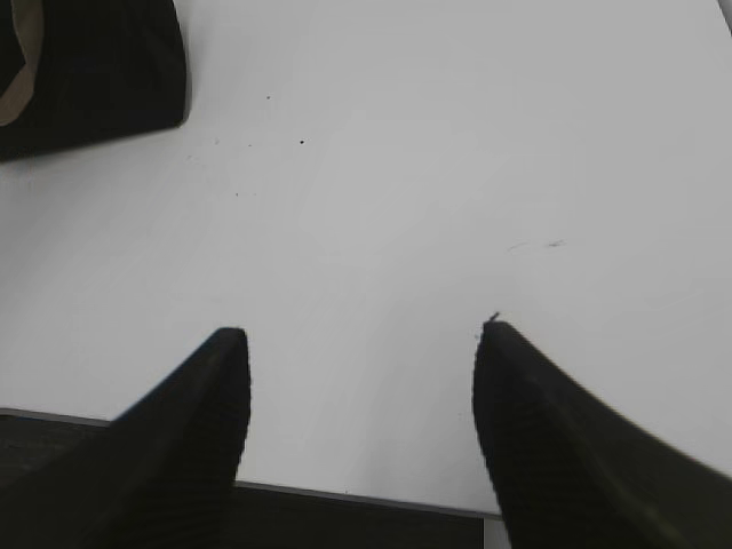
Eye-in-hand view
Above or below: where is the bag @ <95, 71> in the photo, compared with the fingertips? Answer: above
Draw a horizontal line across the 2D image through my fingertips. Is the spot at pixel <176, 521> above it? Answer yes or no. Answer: no
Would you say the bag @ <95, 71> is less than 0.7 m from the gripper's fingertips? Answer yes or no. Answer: yes
